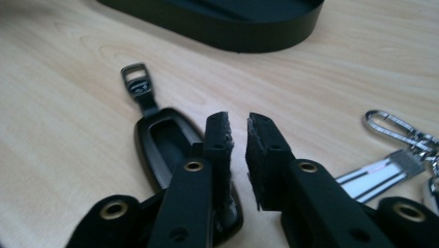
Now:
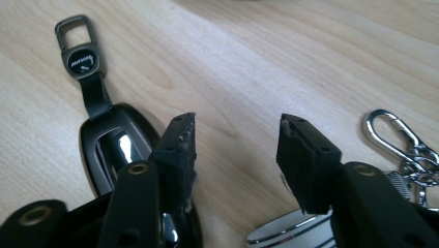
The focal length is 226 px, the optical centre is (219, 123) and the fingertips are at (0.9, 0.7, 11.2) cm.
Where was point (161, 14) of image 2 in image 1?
[195, 63]
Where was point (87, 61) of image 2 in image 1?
[142, 85]
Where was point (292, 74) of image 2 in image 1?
[297, 93]
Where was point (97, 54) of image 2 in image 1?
[150, 82]
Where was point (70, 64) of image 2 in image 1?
[130, 88]
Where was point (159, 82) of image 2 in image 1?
[195, 101]
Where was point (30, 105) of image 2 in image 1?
[93, 118]
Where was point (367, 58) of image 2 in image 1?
[351, 81]
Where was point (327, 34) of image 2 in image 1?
[317, 69]
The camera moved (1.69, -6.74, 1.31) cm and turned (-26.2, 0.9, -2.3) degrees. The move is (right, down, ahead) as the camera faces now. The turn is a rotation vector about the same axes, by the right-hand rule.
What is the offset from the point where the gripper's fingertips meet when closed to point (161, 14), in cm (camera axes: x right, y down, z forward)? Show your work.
Same point in image 1: (195, 63)
Lens distortion: small
Without the rotation = (195, 63) rotated by (26.2, -0.9, 2.3) degrees = (190, -76)
Shift in y = -76 - 14 = -90 px
Pixels from centre = -76 - 123 = -199 px
Depth = (focal length × move down - pixels from centre × move ahead) / shift = (226 × (-6.74) - (-199) × 1.31) / (-90) = (-1523.24 - (-260.69)) / (-90) = -1262.55 / (-90) = 14.0 cm
Right of the camera = (x - centre x) × depth / focal length = (161 - 219) × 14.0 / 226 = -3.6 cm
Down from the camera = (y - centre y) × depth / focal length = (14 - 123) × 14.0 / 226 = -6.8 cm
Offset = (right, down, depth) - fingertips = (-3.6, -6.8, 14.0) - (0.9, 0.7, 11.2) = (-4.5, -7.5, 2.8) cm
Between the fingers? no
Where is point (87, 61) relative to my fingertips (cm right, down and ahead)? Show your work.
Same point in image 1: (142, 85)
Lens distortion: small
Without the rotation = (142, 85) rotated by (26.2, -0.9, 2.3) degrees = (125, -45)
Shift in y = -45 - 61 = -106 px
Pixels from centre = -45 - 123 = -168 px
Depth = (focal length × move down - pixels from centre × move ahead) / shift = (226 × (-6.74) - (-168) × 1.31) / (-106) = (-1523.24 - (-220.08)) / (-106) = -1303.16 / (-106) = 12.3 cm
Right of the camera = (x - centre x) × depth / focal length = (87 - 219) × 12.3 / 226 = -7.2 cm
Down from the camera = (y - centre y) × depth / focal length = (61 - 123) × 12.3 / 226 = -3.4 cm
Offset = (right, down, depth) - fingertips = (-7.2, -3.4, 12.3) - (0.9, 0.7, 11.2) = (-8.1, -4.1, 1.1) cm
Between the fingers? no
